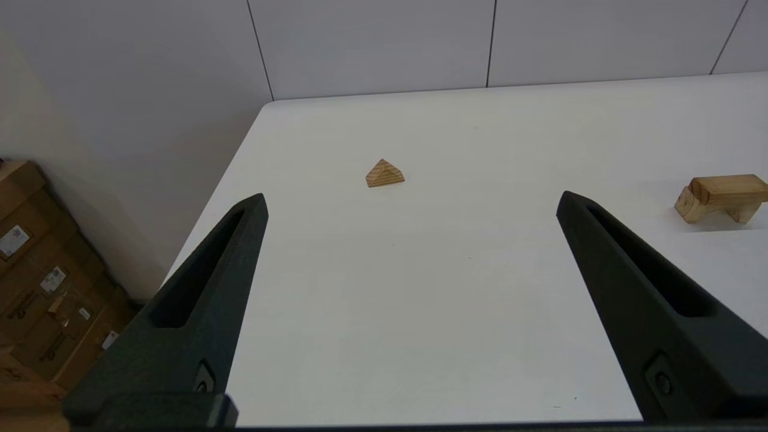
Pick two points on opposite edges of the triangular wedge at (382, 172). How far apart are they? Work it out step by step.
Actual size ≈ 4.3 cm
Endpoints: (366, 175), (399, 169)
Size in pixels = sqrt((399 - 366)^2 + (175 - 169)^2) = 34 px
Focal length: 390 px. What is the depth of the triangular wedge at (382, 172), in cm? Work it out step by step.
Distance = focal length * actual size / size in pixels = 390 * 4.3 / 34 = 49.3 cm
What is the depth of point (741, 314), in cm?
33.2
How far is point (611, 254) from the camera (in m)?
0.095
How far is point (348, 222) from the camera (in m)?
0.449
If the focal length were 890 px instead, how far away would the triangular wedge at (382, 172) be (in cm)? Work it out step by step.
Distance = focal length * actual size / size in pixels = 890 * 4.3 / 34 = 112.6 cm
